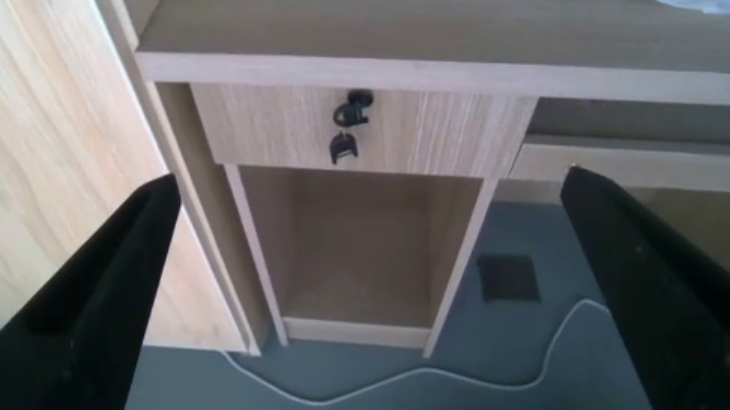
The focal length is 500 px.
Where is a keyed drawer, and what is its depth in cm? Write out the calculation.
Location: (431, 132)
Edges: (203, 123), (521, 137)
Apparent span = sqrt((521 - 203)^2 + (137 - 123)^2) = 318 px
Actual span ≈ 30.0 cm
Distance from the camera = focal length * actual span / apparent span = 500 * 30.0 / 318 = 47.2 cm
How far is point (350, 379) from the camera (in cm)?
97.2
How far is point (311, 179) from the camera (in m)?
1.08
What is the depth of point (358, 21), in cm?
43.3
